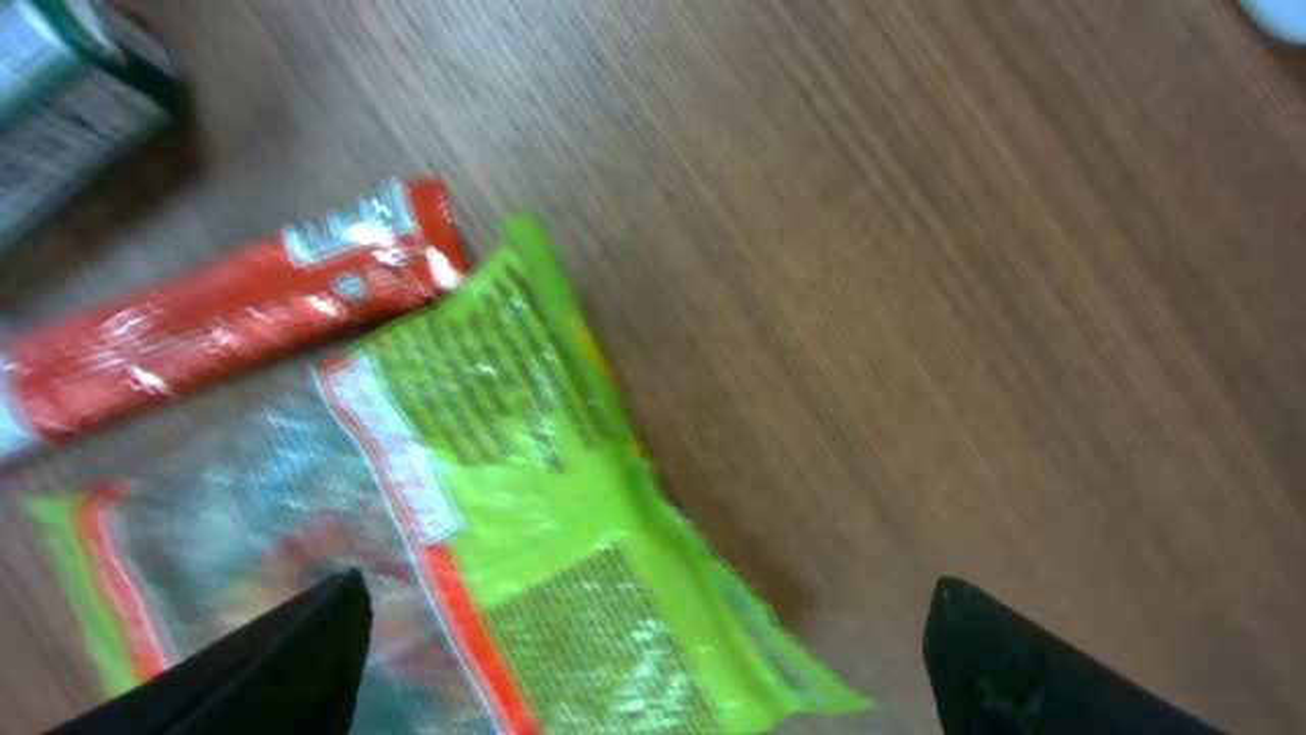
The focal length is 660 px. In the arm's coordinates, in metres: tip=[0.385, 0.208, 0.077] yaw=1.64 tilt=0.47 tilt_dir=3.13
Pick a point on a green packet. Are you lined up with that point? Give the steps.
Green packet: at (441, 470)
Going straight down, the gripper lands at: (636, 522)
Gap right in the image ≈ -0.047 m
Gap up in the image ≈ 0.011 m
Image right, in the arm's axes = (cos(yaw), sin(yaw)) = (cos(1.64), sin(1.64)) = (-0.069, 0.998)
Image up, in the arm's axes = (-sin(yaw), cos(yaw)) = (-0.998, -0.069)
Move = gap right * image right + gap up * image up = -0.047 * (-0.069, 0.998) + 0.011 * (-0.998, -0.069) = (-0.008, -0.048) m
Target = tip + move = (0.385, 0.208) + (-0.008, -0.048) = (0.377, 0.160) m
Distance to move = sqrt((-0.008)^2 + (-0.048)^2) = 0.049 m
Lined up (within 0.02 m)? 0.049 >= 0.02, so no
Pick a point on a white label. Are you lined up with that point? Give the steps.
White label: at (360, 225)
Going straight down, the gripper lands at: (636, 522)
Gap right in the image ≈ -0.075 m
Gap up in the image ≈ 0.074 m
Image right, in the arm's axes = (cos(yaw), sin(yaw)) = (cos(1.64), sin(1.64)) = (-0.069, 0.998)
Image up, in the arm's axes = (-sin(yaw), cos(yaw)) = (-0.998, -0.069)
Move = gap right * image right + gap up * image up = -0.075 * (-0.069, 0.998) + 0.074 * (-0.998, -0.069) = (-0.069, -0.080) m
Target = tip + move = (0.385, 0.208) + (-0.069, -0.080) = (0.316, 0.128) m
Distance to move = sqrt((-0.069)^2 + (-0.080)^2) = 0.106 m
Lined up (within 0.02 m)? 0.106 >= 0.02, so no
